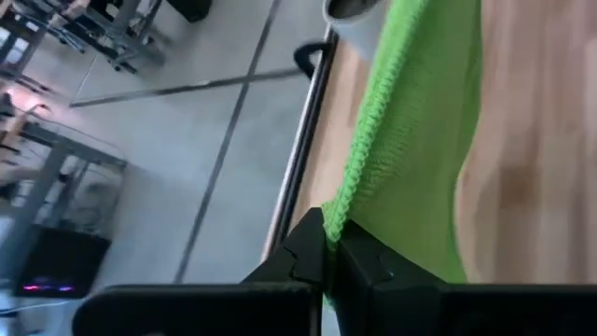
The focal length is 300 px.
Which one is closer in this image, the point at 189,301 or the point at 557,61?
the point at 189,301

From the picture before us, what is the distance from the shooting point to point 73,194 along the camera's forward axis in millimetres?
2599

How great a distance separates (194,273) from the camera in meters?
1.874

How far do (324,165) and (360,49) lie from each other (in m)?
0.219

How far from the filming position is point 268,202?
1782 millimetres

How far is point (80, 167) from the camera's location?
105.02 inches

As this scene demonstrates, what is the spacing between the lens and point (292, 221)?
1.849ft

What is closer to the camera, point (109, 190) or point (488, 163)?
point (488, 163)

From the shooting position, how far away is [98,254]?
242.7 centimetres

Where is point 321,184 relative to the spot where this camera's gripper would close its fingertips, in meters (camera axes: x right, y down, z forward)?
(0.028, 0.006, 0.450)

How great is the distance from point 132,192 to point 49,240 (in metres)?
0.642

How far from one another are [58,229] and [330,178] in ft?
8.163

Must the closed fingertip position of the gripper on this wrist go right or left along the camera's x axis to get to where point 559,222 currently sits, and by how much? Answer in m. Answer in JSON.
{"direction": "right", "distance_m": 0.303}

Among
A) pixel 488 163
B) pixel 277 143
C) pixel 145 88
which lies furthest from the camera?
pixel 145 88

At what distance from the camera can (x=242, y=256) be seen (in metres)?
1.729

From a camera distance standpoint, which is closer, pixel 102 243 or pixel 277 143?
pixel 277 143

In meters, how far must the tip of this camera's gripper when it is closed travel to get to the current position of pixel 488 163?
0.407

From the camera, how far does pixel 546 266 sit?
35.4 centimetres

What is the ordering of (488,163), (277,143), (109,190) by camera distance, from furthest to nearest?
1. (109,190)
2. (277,143)
3. (488,163)

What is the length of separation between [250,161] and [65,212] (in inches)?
70.79

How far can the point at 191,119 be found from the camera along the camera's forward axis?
2525 mm

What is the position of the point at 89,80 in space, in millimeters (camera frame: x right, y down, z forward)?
(-2882, -1227, 4072)

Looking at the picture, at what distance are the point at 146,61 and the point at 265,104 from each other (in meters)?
2.096

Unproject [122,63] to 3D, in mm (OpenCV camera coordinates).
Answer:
(-2108, -1266, 3546)

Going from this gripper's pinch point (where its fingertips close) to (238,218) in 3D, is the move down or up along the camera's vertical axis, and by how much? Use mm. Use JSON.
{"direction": "down", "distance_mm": 275}

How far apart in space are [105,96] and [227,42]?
196.8 centimetres

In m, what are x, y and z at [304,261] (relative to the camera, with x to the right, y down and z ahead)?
(0.001, 0.020, 0.066)
